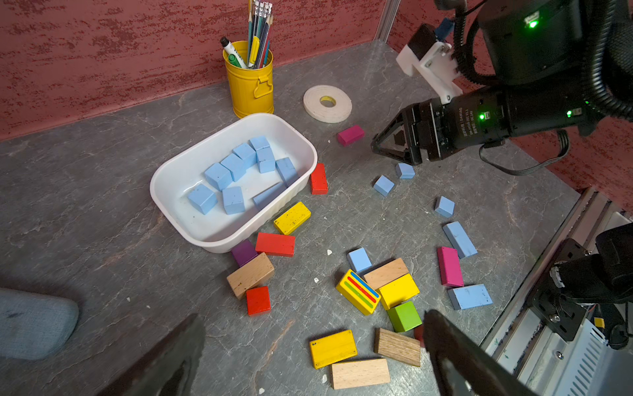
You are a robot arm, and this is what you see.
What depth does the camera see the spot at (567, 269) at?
about 37.4 centimetres
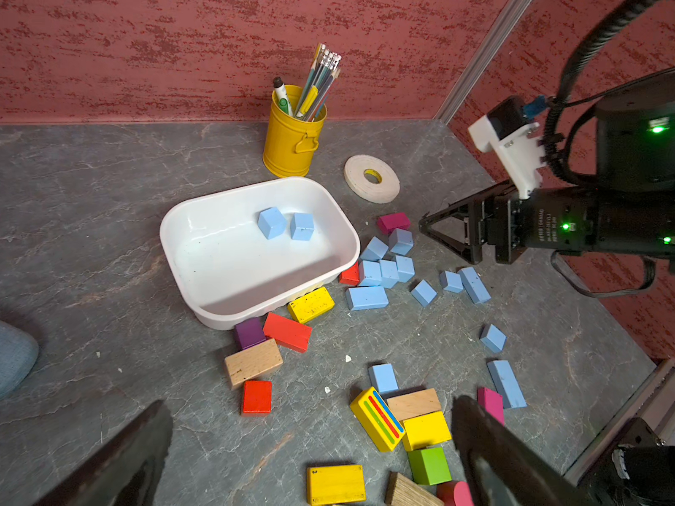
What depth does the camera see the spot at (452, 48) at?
about 71.4 centimetres
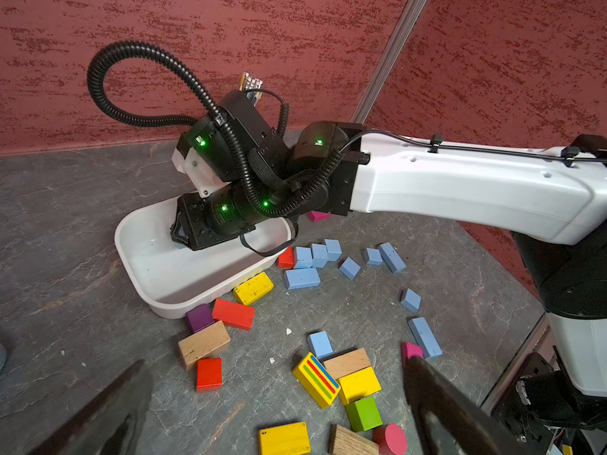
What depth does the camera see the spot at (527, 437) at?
about 42.3 centimetres
